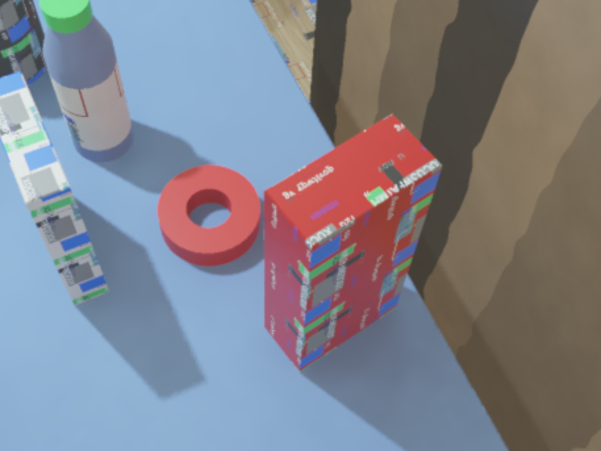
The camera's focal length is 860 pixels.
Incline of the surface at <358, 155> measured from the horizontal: 0°
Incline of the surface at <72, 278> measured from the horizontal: 90°
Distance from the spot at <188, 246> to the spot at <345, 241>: 17.8 centimetres
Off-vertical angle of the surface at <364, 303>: 0°
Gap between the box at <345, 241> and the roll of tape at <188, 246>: 5.4 centimetres
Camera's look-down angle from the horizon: 59°
